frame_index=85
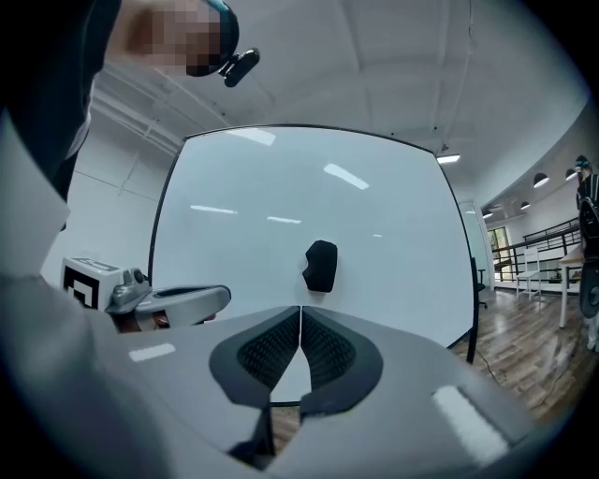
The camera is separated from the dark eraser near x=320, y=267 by 12.3 inches.
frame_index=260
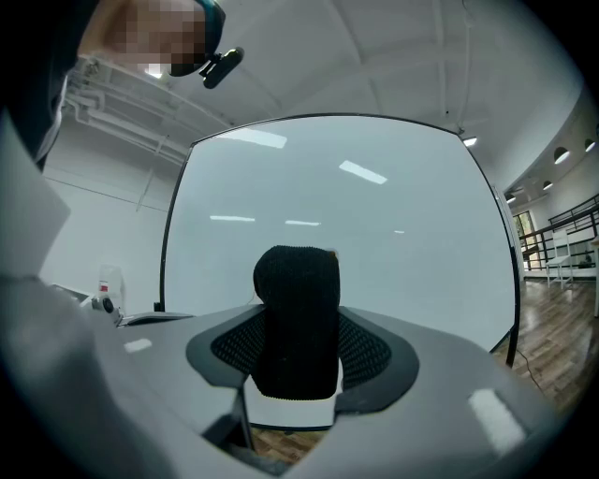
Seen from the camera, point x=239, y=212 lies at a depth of 13.0 inches.
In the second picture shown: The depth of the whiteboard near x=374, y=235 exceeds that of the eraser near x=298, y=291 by 7.8 inches.
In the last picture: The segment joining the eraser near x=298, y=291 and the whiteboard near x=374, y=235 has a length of 10.3 inches.
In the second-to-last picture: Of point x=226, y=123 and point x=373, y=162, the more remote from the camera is point x=226, y=123.
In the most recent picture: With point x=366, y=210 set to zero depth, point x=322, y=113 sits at 4.7 inches.
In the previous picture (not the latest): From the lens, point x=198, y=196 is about 14.8 inches away.
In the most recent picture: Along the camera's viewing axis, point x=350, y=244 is 11.4 inches out.
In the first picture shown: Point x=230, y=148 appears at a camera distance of 17.0 inches.
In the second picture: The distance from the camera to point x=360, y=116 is 16.2 inches.
